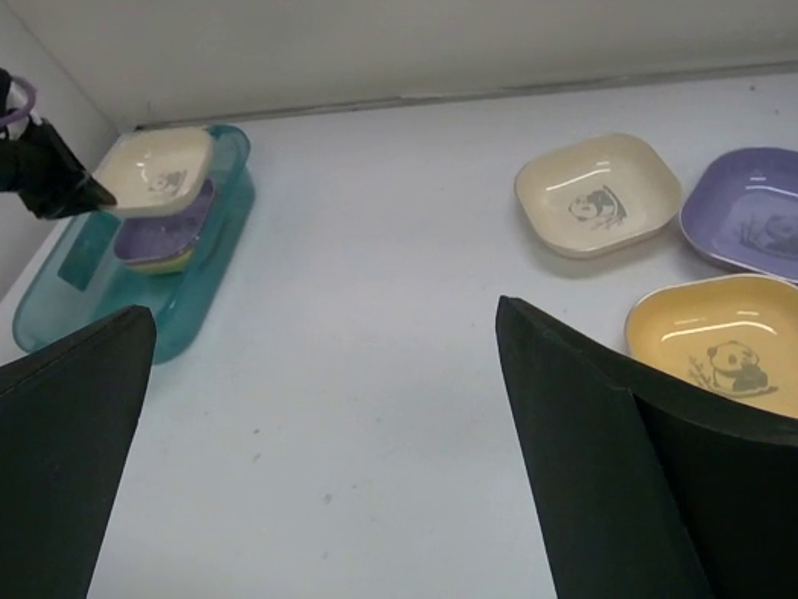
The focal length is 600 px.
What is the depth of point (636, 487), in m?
0.078
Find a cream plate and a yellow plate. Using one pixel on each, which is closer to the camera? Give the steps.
Cream plate: at (601, 195), depth ~ 63.1 cm
Yellow plate: at (745, 336), depth ~ 48.7 cm
Depths: 48.7 < 63.1
Closer to the camera: yellow plate
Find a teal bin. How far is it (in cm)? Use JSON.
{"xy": [79, 286], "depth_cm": 80.9}
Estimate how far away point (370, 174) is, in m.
0.787
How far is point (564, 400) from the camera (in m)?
0.104
